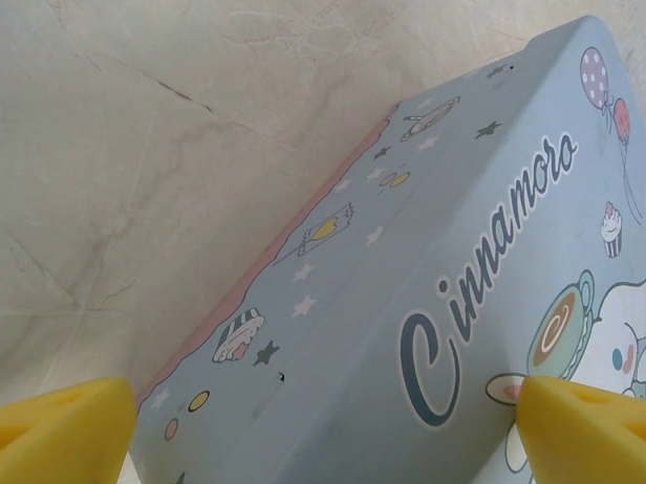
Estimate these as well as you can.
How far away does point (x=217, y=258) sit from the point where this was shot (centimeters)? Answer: ~13.5 centimeters
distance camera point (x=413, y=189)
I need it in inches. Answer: ~4.1 inches
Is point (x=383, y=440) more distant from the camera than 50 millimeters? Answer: yes
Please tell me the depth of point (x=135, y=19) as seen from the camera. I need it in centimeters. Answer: ~12.2 centimeters
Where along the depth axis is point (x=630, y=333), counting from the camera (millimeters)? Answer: ~132 millimeters
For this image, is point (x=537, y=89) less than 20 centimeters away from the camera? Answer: yes
